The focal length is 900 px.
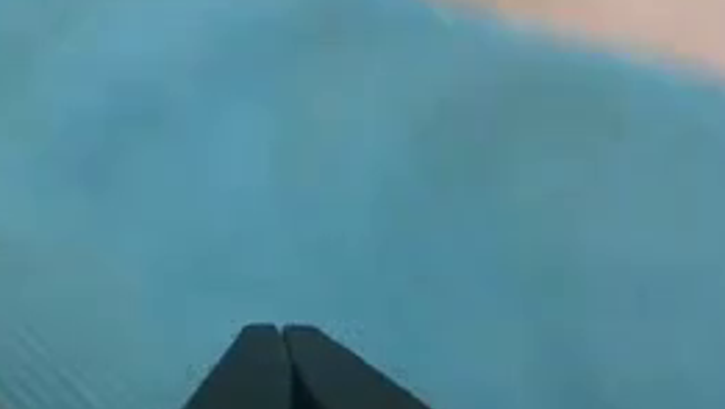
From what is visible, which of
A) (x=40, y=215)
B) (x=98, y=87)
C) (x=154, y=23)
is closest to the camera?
(x=40, y=215)

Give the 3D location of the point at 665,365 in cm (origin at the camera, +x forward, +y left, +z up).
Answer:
(13.3, -4.0, -2.2)

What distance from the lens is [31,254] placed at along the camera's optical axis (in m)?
0.155

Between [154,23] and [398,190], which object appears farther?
[154,23]

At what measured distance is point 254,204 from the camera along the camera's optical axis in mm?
164

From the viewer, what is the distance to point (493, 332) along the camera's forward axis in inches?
5.46

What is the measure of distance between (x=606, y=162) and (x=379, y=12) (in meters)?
0.072

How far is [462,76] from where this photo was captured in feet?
0.637

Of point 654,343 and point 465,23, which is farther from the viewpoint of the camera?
point 465,23

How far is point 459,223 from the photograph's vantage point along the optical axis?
0.158m

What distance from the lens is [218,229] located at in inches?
6.25

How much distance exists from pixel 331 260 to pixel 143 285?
3.2cm

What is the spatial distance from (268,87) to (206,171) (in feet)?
0.098

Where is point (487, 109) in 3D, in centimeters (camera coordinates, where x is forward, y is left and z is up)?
(18.5, -2.3, 1.9)

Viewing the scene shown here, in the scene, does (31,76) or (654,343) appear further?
(31,76)

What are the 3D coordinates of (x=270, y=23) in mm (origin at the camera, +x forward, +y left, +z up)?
(214, 22, 43)

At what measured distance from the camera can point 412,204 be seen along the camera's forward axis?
0.163 metres

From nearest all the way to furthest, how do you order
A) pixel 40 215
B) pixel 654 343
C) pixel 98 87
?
1. pixel 654 343
2. pixel 40 215
3. pixel 98 87

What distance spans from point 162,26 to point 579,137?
104 mm

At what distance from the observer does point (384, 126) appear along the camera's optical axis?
0.181 meters

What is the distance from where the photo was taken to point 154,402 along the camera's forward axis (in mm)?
129

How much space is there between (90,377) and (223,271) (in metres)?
0.029

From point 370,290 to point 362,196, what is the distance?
0.94 inches
